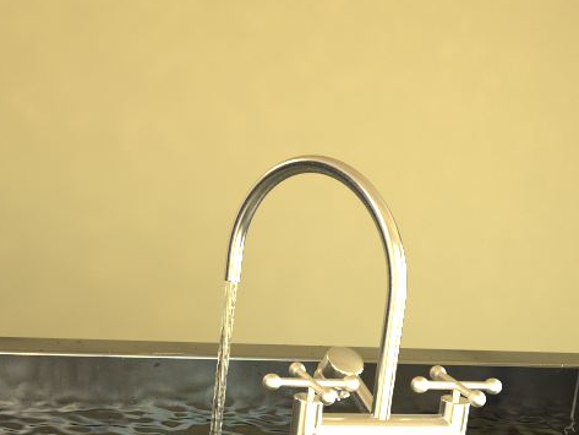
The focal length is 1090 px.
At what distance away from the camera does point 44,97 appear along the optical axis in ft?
13.8

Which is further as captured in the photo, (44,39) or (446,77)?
(446,77)

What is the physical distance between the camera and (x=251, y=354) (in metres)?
2.09

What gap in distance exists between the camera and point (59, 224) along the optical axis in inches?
169

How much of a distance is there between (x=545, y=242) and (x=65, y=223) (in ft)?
7.21

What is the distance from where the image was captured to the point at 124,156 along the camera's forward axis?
4.34 m

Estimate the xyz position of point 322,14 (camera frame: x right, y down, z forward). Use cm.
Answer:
(13, -84, 453)

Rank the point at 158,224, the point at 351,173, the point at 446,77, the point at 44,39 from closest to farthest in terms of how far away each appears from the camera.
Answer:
the point at 351,173 → the point at 44,39 → the point at 158,224 → the point at 446,77

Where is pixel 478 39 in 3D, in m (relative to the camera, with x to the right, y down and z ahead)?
(0.80, -0.76, 4.79)

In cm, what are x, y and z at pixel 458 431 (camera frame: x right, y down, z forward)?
(17, 22, 114)

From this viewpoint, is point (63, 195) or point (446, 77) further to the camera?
point (446, 77)

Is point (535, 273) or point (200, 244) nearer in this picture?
point (200, 244)

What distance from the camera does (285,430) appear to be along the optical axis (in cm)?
202

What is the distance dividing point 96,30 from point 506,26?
1.79 metres

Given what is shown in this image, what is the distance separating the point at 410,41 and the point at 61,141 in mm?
1539

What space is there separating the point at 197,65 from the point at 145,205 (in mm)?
603

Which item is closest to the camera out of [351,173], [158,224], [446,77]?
[351,173]

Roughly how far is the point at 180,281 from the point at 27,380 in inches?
102

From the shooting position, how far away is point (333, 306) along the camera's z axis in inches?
188

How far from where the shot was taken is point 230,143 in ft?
14.7

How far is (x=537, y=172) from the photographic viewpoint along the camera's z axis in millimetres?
4996

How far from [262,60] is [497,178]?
4.00 feet

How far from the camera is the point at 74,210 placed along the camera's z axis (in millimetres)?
4309
